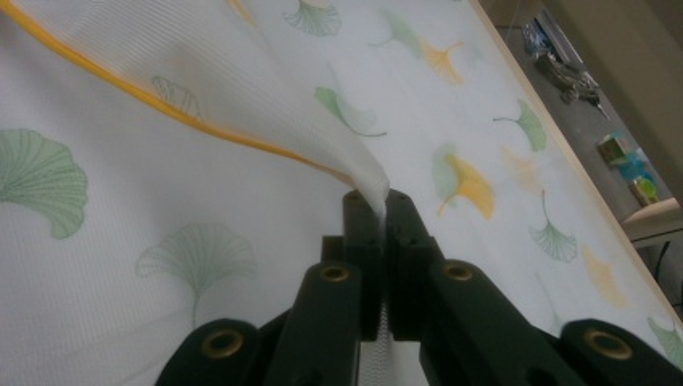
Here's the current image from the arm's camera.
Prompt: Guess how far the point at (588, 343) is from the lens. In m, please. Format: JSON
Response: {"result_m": 0.054}

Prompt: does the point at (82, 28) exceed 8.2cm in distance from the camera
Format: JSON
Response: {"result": true}

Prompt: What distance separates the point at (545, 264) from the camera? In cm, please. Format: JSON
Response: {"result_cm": 26.6}

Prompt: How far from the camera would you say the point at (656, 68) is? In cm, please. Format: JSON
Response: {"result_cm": 103.6}

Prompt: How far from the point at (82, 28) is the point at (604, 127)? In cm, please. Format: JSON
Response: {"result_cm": 200.7}

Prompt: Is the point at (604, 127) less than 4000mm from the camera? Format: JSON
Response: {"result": true}

